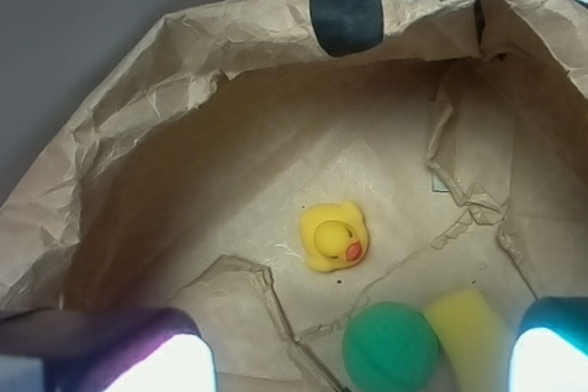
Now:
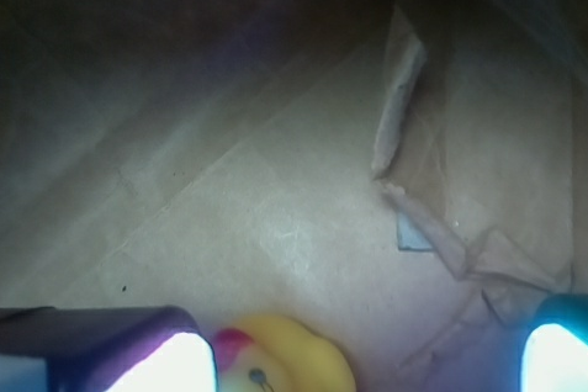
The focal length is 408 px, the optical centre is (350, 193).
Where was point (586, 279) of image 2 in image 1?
[514, 206]
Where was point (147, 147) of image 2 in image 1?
[313, 140]
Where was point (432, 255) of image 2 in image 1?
[447, 194]
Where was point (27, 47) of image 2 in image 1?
[268, 94]
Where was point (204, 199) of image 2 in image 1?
[342, 165]
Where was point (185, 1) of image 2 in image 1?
[334, 70]
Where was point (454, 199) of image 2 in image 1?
[458, 169]
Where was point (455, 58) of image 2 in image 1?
[462, 102]
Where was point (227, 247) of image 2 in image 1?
[354, 188]
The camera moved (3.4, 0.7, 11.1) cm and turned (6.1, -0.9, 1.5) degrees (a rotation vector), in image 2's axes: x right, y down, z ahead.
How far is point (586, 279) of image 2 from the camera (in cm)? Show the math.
Same point in image 1: (514, 206)
Lens distortion: too large to triangulate
Depth by eye ≈ 8.5 cm
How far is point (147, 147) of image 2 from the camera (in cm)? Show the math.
Same point in image 1: (313, 140)
Lens distortion: small
Without the rotation = (313, 140) rotated by (-6.1, 0.9, -1.5) degrees = (319, 185)
Parallax in x = 319 - 147 = 172 px
Pixels from centre = 319 - 350 = -31 px
Depth = (focal length · move right - pixels from centre · move ahead) / parallax = (408 · 3.4 - (-31) · 11.1) / 172 = (1387.2 - (-344.1)) / 172 = 1731.3 / 172 = 10.1 cm
